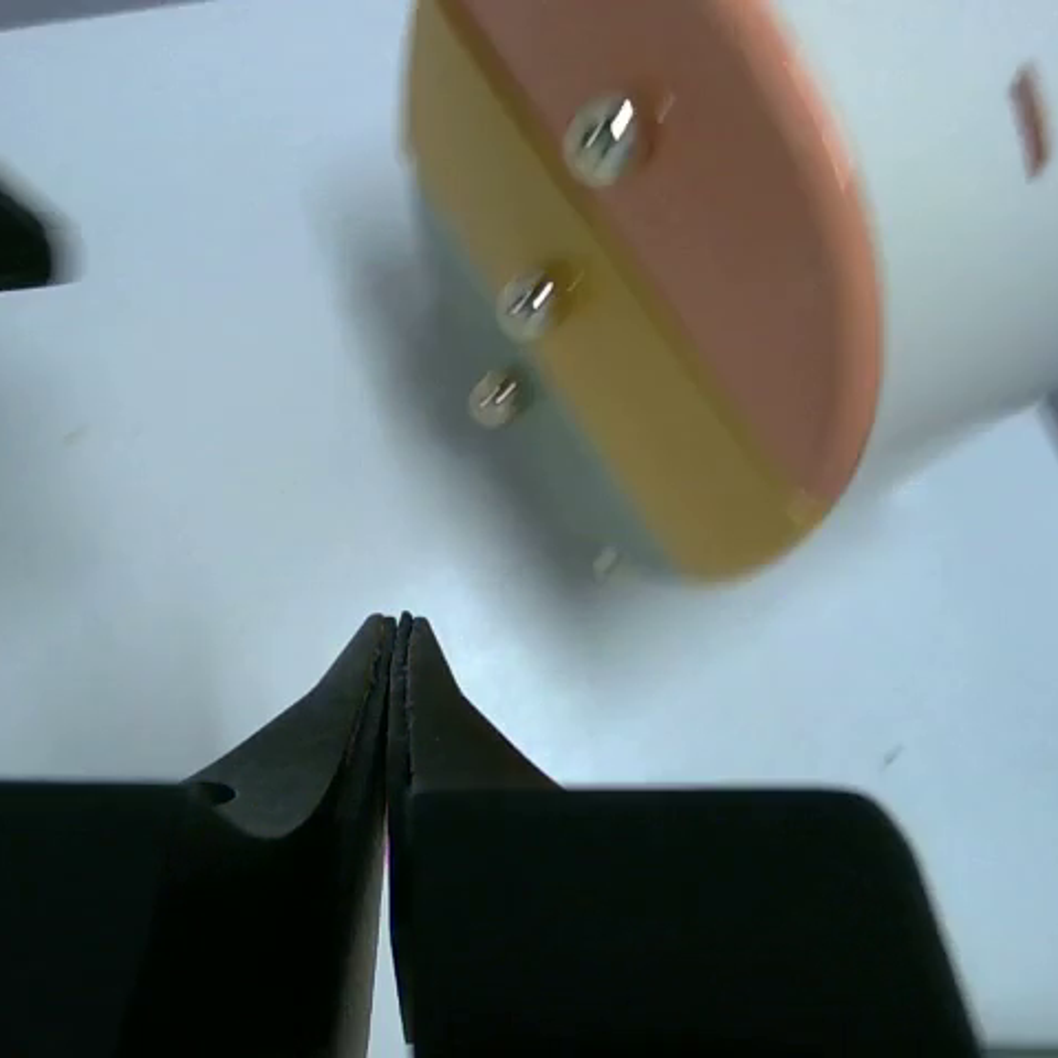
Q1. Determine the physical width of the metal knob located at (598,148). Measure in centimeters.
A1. 1.8 cm.

